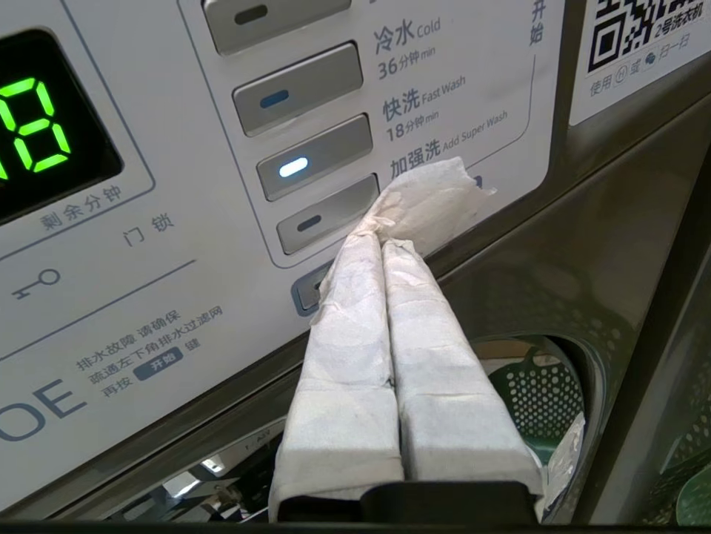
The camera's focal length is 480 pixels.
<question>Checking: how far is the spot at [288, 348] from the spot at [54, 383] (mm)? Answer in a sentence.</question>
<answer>I get 56 mm.</answer>
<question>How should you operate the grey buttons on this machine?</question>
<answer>Press one gently with closed fingertips.</answer>
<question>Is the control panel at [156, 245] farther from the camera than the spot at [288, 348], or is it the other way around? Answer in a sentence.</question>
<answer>That's the spot at [288, 348].</answer>
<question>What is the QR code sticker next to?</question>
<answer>The washing machine's white control panel, on its right.</answer>
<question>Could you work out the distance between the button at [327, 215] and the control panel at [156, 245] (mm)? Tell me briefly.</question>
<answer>About 39 mm apart.</answer>
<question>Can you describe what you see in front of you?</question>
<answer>I'm facing the tilted control panel of a washing machine, with grey buttons labelled in Chinese and English and a green digital display on the left. My two gripper fingers, wrapped in whitish paper or tape, reach up towards the buttons. Behind them on the right there is a round opening with a green perforated basket visible.</answer>
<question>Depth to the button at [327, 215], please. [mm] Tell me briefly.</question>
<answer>114 mm from the camera.</answer>
